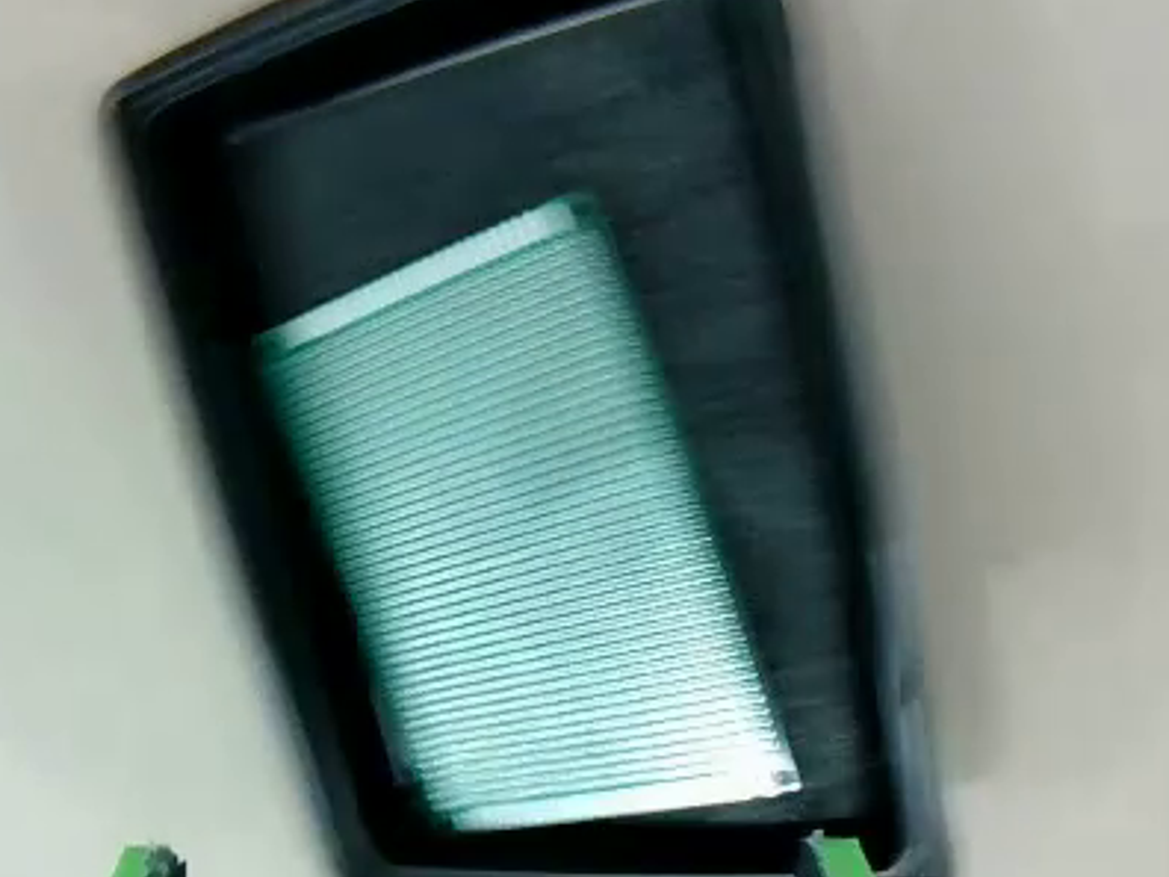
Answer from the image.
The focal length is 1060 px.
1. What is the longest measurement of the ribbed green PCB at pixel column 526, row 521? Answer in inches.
That's around 4.8 in.
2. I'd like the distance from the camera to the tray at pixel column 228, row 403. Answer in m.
Roughly 0.219 m from the viewpoint.
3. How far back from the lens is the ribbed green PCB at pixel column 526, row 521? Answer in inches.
I'd say 8.3 in.
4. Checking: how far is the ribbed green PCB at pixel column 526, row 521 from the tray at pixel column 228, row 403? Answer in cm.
6.8 cm
